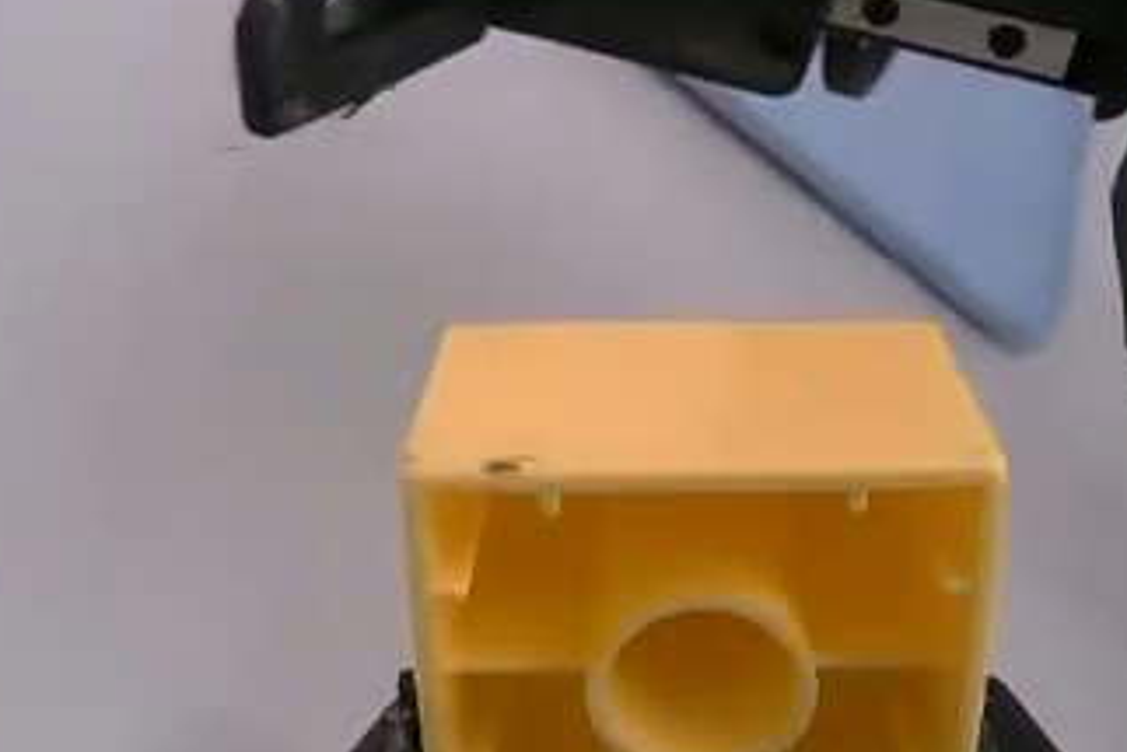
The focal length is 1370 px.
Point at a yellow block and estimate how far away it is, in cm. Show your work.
Pixel: (708, 540)
Edges: (425, 711), (978, 711)
Apparent size = 978 - 425 = 553 px
True size ≈ 3.1 cm
Depth = focal length * true size / apparent size = 1370 * 3.1 / 553 = 7.7 cm
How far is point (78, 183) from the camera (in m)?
0.341
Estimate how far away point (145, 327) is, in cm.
32.4
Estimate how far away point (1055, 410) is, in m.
0.543
